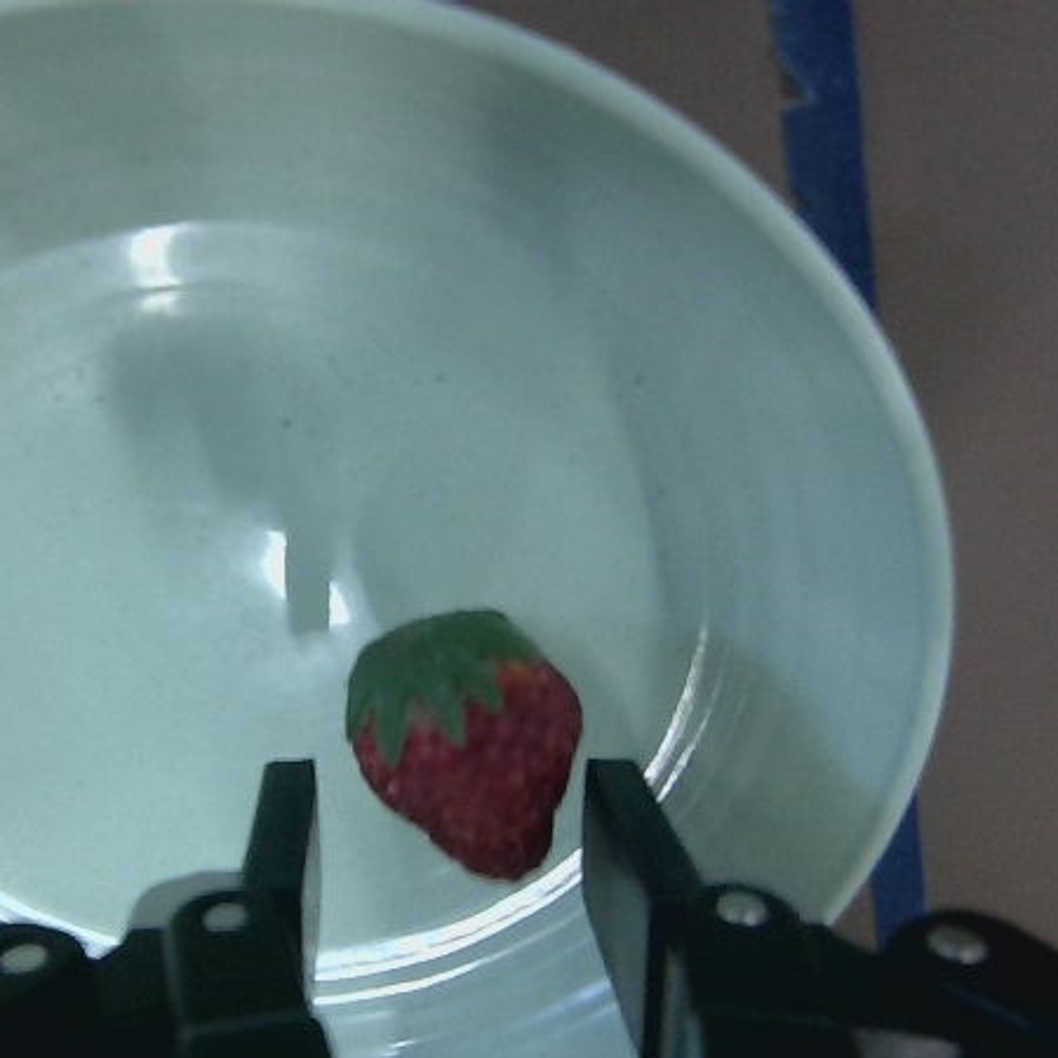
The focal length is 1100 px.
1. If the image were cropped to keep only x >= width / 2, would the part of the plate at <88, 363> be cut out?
Yes
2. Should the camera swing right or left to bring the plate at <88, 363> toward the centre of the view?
Left
